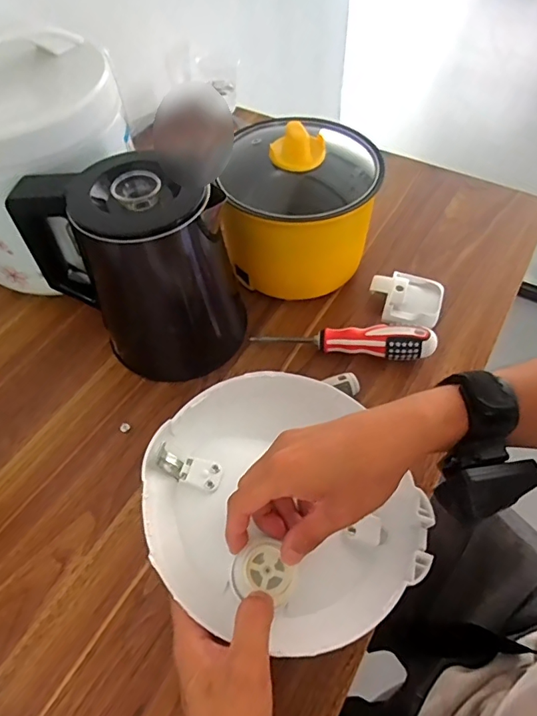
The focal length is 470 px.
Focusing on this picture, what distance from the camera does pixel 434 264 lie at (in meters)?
0.568

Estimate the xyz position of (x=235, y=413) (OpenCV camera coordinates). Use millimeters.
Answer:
(-28, 48, 399)

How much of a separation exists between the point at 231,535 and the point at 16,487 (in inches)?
8.82

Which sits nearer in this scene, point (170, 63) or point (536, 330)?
point (170, 63)

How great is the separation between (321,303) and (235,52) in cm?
90.7

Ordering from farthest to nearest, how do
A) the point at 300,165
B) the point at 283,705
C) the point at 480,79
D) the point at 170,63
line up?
the point at 480,79, the point at 170,63, the point at 300,165, the point at 283,705

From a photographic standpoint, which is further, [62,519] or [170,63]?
[170,63]

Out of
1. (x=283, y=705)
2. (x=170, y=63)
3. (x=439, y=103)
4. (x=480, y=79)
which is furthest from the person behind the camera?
(x=439, y=103)

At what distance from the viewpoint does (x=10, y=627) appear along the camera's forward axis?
1.179 feet

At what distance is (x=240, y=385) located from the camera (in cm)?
39.9

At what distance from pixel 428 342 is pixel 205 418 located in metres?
0.230

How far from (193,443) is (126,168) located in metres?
0.231

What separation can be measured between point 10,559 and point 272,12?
1203 mm

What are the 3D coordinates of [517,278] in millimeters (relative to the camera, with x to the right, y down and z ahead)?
(287, -92, 540)

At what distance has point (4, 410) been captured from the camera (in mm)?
479

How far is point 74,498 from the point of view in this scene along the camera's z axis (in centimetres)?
41.4

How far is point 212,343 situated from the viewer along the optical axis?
510 mm

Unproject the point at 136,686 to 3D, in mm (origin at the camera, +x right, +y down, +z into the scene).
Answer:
(-94, 233, 332)

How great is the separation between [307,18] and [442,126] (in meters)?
0.544

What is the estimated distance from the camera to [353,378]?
444mm

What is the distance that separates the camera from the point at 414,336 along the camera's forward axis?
1.497ft

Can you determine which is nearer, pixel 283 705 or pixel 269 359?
pixel 283 705

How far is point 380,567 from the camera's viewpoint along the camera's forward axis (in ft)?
1.157
